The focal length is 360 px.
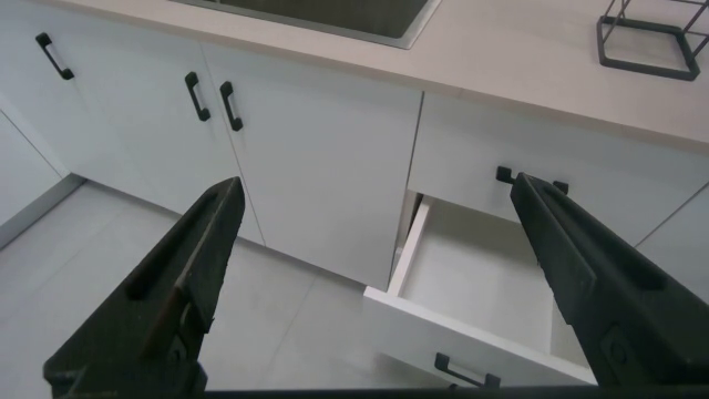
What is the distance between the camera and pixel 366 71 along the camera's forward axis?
20.66 inches

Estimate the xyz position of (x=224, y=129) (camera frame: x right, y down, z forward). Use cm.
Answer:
(-25.9, -14.9, 76.7)

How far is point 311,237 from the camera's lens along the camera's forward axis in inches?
38.23

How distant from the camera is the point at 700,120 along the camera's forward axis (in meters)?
0.461

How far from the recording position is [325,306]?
1101 millimetres

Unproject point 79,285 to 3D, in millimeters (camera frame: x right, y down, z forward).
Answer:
(-835, 263, 1136)

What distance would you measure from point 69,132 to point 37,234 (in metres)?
0.447

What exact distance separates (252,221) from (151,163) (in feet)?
1.018

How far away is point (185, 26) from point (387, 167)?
0.406m

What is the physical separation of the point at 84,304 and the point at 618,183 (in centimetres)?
135.6

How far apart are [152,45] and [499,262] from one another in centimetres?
80.9

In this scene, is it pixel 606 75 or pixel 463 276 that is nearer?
pixel 606 75

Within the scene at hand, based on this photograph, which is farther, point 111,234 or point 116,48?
point 111,234

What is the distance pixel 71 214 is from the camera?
4.239ft

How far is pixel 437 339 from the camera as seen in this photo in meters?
0.570

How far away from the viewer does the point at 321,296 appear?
1120 millimetres

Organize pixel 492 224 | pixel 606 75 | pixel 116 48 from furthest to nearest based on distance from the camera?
pixel 492 224, pixel 116 48, pixel 606 75

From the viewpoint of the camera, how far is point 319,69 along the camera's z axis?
1.853 ft

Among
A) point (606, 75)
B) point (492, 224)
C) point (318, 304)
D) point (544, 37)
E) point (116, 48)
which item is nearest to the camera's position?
point (606, 75)

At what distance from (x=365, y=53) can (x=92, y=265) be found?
1137mm

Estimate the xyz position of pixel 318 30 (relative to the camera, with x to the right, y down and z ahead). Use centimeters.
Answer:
(-4.8, -27.0, 58.4)

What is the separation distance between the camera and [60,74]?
2.710ft

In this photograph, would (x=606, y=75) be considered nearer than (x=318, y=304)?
Yes
